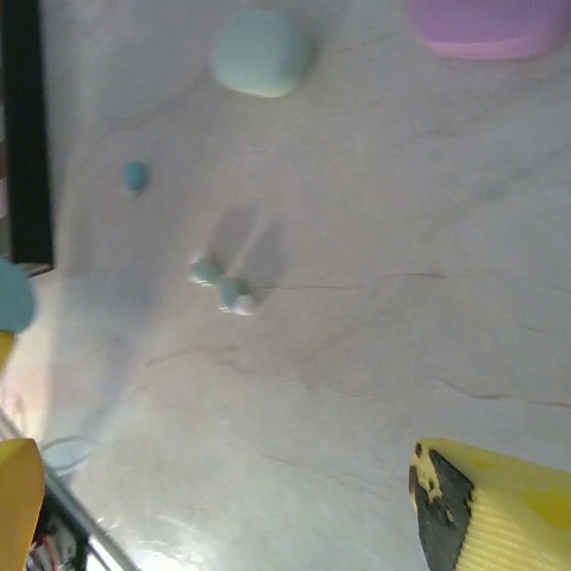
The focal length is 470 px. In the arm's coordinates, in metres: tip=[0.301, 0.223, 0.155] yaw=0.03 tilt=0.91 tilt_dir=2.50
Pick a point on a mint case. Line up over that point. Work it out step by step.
Mint case: at (257, 54)
Going straight down, the gripper lands at: (471, 381)
Offset right in the image: about -0.087 m
Offset up in the image: about 0.165 m
Image right, in the arm's axes = (cos(yaw), sin(yaw)) = (cos(0.03), sin(0.03)) = (1.000, 0.030)
Image up, in the arm's axes = (-sin(yaw), cos(yaw)) = (-0.030, 1.000)
Move = offset right * image right + offset up * image up = -0.087 * (1.000, 0.030) + 0.165 * (-0.030, 1.000) = (-0.092, 0.162) m
Goal = tip + move = (0.301, 0.223) + (-0.092, 0.162) = (0.209, 0.385) m
Distance to move = sqrt((-0.092)^2 + 0.162^2) = 0.186 m
Already lined up (within 0.02 m)? 0.186 >= 0.02, so no
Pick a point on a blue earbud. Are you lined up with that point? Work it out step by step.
Blue earbud: at (135, 176)
Going straight down, the gripper lands at: (471, 381)
Offset right in the image: about -0.230 m
Offset up in the image: about 0.135 m
Image right, in the arm's axes = (cos(yaw), sin(yaw)) = (cos(0.03), sin(0.03)) = (1.000, 0.030)
Image up, in the arm's axes = (-sin(yaw), cos(yaw)) = (-0.030, 1.000)
Move = offset right * image right + offset up * image up = -0.230 * (1.000, 0.030) + 0.135 * (-0.030, 1.000) = (-0.234, 0.128) m
Goal = tip + move = (0.301, 0.223) + (-0.234, 0.128) = (0.067, 0.351) m
Distance to move = sqrt((-0.234)^2 + 0.128^2) = 0.267 m
Lined up (within 0.02 m)? 0.267 >= 0.02, so no
